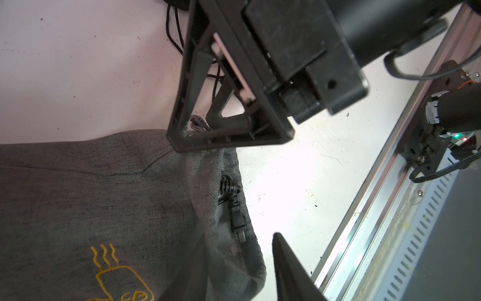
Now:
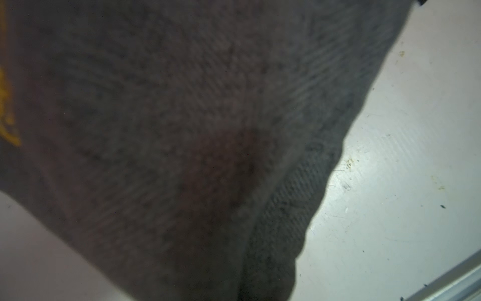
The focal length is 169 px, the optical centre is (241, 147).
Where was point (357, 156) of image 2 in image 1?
[262, 192]
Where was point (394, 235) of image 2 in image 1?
[296, 233]
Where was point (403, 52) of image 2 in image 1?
hidden
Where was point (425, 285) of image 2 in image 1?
[320, 257]
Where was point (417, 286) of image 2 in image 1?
[316, 260]
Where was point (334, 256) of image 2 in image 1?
[266, 263]
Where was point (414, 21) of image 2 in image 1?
hidden
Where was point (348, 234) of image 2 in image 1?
[270, 244]
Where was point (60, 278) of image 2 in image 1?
out of view
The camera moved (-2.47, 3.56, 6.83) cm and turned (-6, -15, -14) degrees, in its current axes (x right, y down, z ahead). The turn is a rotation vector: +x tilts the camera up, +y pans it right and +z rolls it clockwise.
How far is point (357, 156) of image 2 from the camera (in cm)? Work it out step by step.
Same point in image 1: (262, 192)
Lens distortion: small
Without the rotation = (262, 192) rotated by (6, 15, 14) degrees = (298, 185)
Shift in x = 298 - 357 = -59 px
Pixels from centre = 298 - 241 = 57 px
Depth = (focal length * move right - pixels from centre * move ahead) / shift = (169 * (-2.47) - 57 * 6.83) / (-59) = (-417.43 - 389.31) / (-59) = -806.74 / (-59) = 13.7 cm
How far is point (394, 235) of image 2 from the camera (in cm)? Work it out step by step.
Same point in image 1: (296, 233)
Lens distortion: small, but non-square pixels can throw off triangulation
Estimated depth: about 14.1 cm
